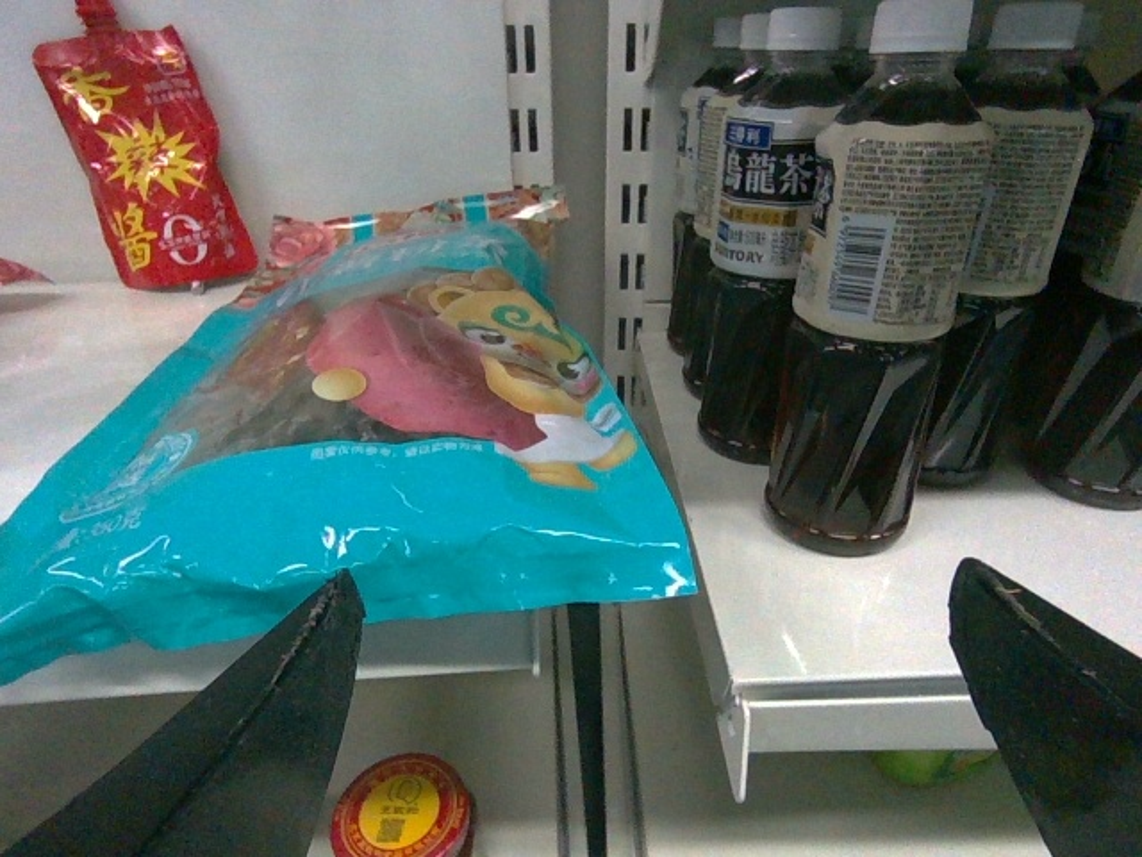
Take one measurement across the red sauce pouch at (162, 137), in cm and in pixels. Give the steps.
Real size ~ 8.9 cm
Edge pixels: (85, 169), (213, 116)
Size in the image = sqrt((213 - 85)**2 + (169 - 116)**2) = 139 px
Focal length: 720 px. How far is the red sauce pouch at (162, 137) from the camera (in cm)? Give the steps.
Distance from the camera = focal length * real size / size in the image = 720 * 8.9 / 139 = 46.1 cm
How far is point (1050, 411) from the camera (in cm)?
34.9
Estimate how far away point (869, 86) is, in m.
0.246
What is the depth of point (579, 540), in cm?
20.2
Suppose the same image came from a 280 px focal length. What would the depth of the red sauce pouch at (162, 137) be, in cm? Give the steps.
Distance from the camera = focal length * real size / size in the image = 280 * 8.9 / 139 = 17.9 cm
